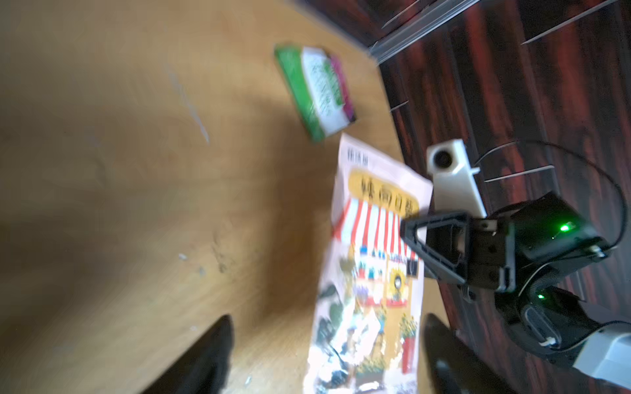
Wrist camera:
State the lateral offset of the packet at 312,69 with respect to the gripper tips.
left: 1.4cm

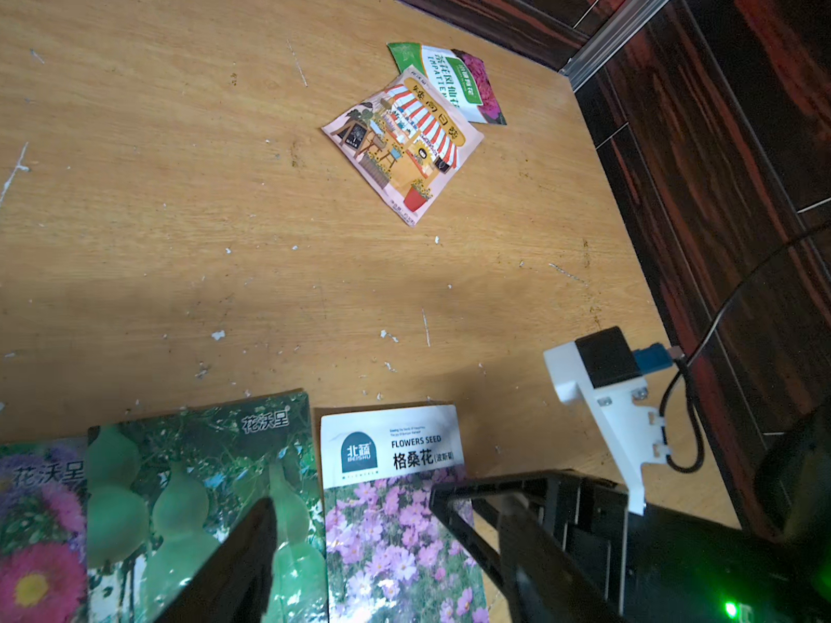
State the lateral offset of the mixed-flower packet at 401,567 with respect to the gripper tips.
right: 1.3cm

